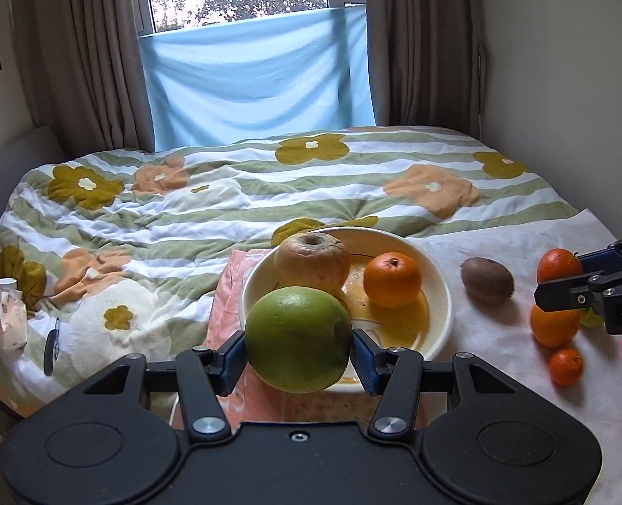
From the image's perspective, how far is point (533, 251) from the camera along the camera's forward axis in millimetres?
343

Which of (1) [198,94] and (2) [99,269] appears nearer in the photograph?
(2) [99,269]

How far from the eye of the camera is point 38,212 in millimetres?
714

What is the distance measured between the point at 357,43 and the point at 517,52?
2.519 ft

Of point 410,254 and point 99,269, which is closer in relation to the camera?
point 410,254

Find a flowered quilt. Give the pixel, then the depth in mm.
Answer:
[224,199], 876 mm

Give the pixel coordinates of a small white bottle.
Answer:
[9,311]

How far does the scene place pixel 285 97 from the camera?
4.534 feet

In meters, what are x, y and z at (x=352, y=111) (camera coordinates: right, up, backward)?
(0.222, 0.736, -1.482)

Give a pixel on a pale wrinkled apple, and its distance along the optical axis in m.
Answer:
(312, 261), 0.269 m

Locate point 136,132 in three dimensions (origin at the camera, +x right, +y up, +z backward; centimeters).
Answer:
(-86.5, 61.4, -127.8)

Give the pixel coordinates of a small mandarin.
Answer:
[567, 366]

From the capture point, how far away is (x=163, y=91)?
1255mm

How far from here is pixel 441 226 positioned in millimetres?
714

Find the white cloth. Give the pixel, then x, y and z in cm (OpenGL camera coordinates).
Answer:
(512, 344), at (20.1, -8.7, -24.7)

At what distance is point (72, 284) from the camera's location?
630mm

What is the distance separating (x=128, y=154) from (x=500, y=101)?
68.04 inches

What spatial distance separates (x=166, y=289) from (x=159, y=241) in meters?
0.207

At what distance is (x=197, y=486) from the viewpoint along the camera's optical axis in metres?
0.041

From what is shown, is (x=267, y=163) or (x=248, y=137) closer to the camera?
(x=267, y=163)

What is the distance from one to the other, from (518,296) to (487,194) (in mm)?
631

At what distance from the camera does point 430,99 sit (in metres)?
1.300

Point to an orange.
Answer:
(392,280)
